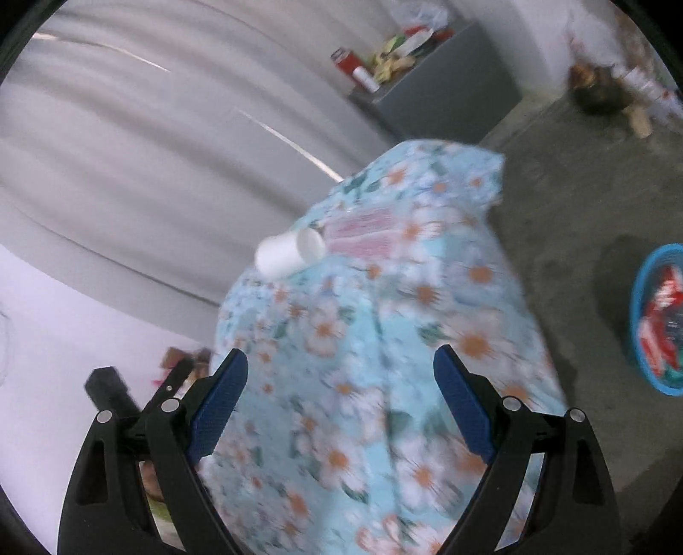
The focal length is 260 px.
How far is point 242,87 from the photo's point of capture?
2.353ft

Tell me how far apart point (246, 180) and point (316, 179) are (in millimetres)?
311

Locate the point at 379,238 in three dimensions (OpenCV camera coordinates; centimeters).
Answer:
(4.6, -5.0, 28.8)

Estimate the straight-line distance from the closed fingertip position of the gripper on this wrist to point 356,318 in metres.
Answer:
0.13

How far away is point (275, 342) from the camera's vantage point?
0.35 meters

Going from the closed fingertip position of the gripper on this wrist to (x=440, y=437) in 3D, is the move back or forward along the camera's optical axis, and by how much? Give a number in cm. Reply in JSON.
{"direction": "forward", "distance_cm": 2.9}

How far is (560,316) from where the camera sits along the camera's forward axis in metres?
0.46

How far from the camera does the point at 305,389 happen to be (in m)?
0.27

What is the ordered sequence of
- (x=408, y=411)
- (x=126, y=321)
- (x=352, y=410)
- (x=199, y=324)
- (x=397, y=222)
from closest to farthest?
(x=408, y=411) → (x=352, y=410) → (x=397, y=222) → (x=126, y=321) → (x=199, y=324)

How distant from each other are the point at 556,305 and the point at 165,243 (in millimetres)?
1579

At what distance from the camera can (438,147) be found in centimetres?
34.1

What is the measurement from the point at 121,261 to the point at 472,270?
1.58 meters

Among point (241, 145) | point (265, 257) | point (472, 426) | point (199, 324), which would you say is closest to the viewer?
point (472, 426)

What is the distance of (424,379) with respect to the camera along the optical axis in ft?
0.62

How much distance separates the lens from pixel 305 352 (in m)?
0.29

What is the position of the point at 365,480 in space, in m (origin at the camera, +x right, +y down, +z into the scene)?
(0.022, 0.163, 0.174)

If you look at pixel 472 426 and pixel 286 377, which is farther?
pixel 286 377

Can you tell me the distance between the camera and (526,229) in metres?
0.59

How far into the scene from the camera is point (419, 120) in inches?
28.39

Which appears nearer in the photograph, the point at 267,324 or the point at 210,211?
the point at 267,324

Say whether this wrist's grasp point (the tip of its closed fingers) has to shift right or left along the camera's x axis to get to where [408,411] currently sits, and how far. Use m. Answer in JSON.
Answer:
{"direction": "right", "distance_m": 0.054}

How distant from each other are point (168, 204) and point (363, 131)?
93.2 centimetres

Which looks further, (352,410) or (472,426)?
(352,410)

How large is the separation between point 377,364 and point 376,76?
0.91m

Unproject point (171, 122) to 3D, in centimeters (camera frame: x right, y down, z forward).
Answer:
(-66.6, -64.4, 74.8)

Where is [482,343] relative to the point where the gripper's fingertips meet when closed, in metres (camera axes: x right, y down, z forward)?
(0.103, 0.007, 0.038)

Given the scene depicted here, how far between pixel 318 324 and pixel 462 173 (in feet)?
1.09
